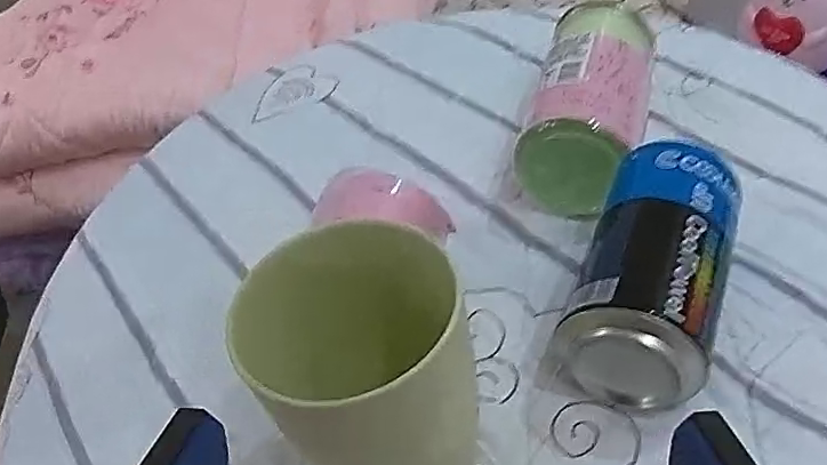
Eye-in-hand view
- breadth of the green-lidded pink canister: 0.060 meters.
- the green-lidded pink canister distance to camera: 0.343 meters.
